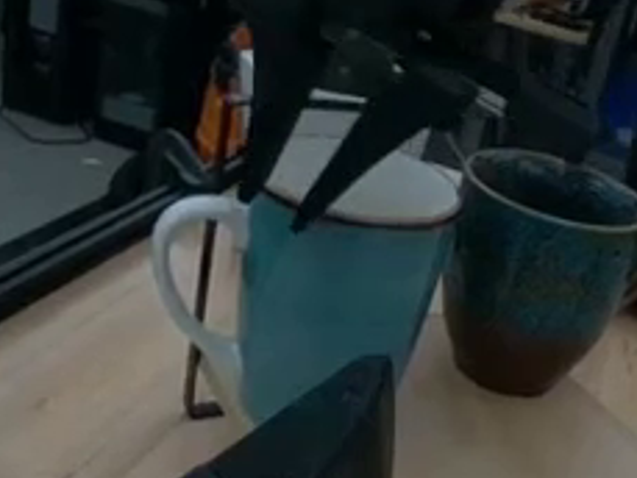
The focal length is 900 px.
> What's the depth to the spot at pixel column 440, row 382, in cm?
Its depth is about 47.9 centimetres.
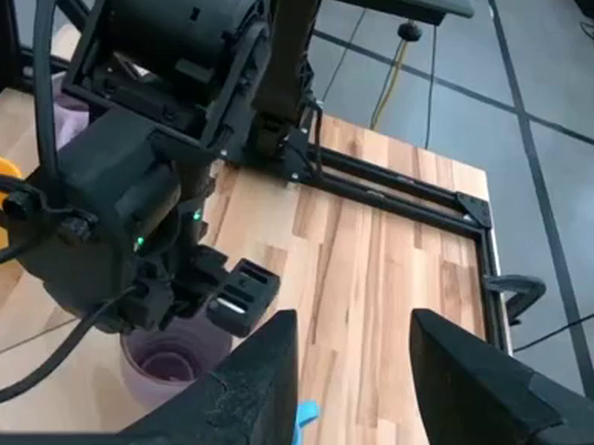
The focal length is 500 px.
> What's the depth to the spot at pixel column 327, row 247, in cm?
Its depth is about 69.3 centimetres.
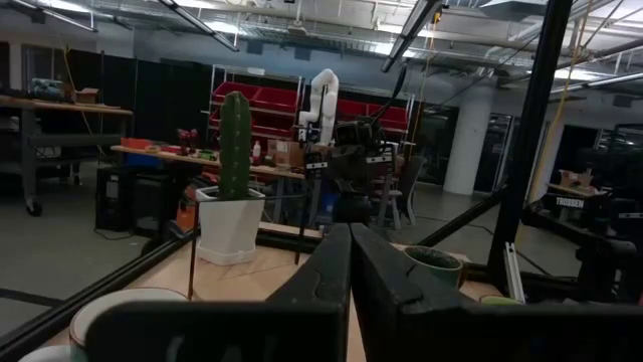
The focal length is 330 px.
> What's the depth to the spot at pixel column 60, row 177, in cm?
Its depth is about 360.0 centimetres.
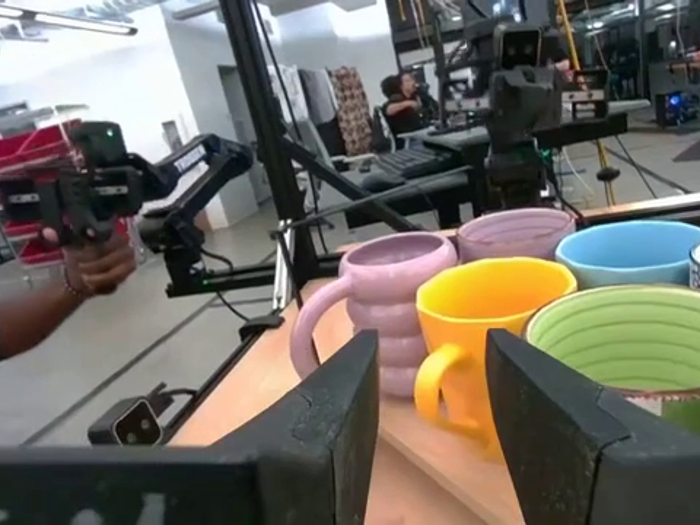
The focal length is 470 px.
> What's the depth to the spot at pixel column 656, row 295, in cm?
Its depth is about 19.6 centimetres.
